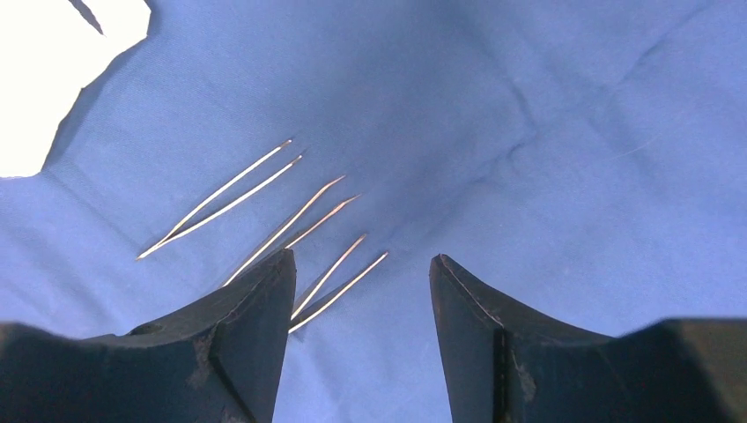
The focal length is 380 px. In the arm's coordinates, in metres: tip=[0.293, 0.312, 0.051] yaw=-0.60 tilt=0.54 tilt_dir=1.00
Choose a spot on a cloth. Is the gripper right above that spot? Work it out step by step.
Cloth: pixel (528, 125)
Spot straight below the gripper: (363, 230)
Offset right in the image ~ 0.071 m
Offset up in the image ~ 0.049 m
Image right, in the arm's axes = (cos(yaw), sin(yaw)) = (cos(-0.60), sin(-0.60)) = (0.825, -0.565)
Image up, in the arm's axes = (-sin(yaw), cos(yaw)) = (0.565, 0.825)
Move = offset right * image right + offset up * image up = 0.071 * (0.825, -0.565) + 0.049 * (0.565, 0.825) = (0.086, 0.000) m
Target = tip + move = (0.293, 0.312) + (0.086, 0.000) = (0.379, 0.312) m
Distance to move = sqrt(0.086**2 + 0.000**2) = 0.086 m
Lined up (within 0.02 m)? 0.086 >= 0.02, so no
